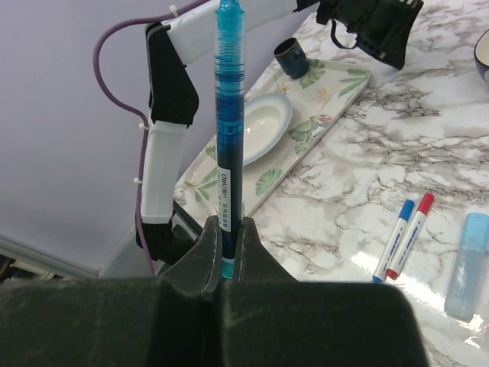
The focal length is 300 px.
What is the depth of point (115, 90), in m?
0.733
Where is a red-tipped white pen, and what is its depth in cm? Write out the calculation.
Location: (399, 259)
Edges: (390, 277), (430, 193)
Size in pixels = sqrt((430 - 390)**2 + (277 - 193)**2) = 93 px
Physical size ~ 12.4 cm
Distance from the camera = focal length * physical size / size in pixels = 300 * 12.4 / 93 = 40.0 cm
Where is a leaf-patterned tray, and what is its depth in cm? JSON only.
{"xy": [325, 92], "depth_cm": 65.3}
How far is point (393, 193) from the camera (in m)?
0.435
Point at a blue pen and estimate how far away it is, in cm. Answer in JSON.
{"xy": [230, 14], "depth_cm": 8.3}
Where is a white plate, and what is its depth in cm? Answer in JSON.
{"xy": [267, 112], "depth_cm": 69.8}
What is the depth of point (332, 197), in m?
0.497
